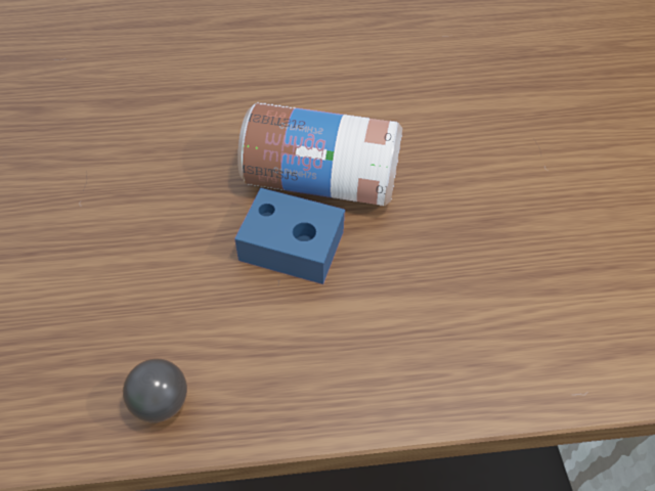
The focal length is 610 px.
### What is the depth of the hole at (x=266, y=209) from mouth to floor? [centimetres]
1.1

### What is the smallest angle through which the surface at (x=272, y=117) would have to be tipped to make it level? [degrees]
0

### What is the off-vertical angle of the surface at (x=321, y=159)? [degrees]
40

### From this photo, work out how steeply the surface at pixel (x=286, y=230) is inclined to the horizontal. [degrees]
0

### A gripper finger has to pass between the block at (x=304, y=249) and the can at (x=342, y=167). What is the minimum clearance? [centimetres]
0.8

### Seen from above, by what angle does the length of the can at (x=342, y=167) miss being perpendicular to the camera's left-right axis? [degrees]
81

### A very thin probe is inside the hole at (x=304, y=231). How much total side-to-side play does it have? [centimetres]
1.8

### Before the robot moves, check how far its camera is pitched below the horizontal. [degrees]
54

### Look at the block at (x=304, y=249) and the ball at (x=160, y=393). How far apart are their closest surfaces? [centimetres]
10.1

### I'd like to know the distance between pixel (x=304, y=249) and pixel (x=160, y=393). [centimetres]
14.2

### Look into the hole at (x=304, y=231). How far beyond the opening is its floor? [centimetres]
1.7

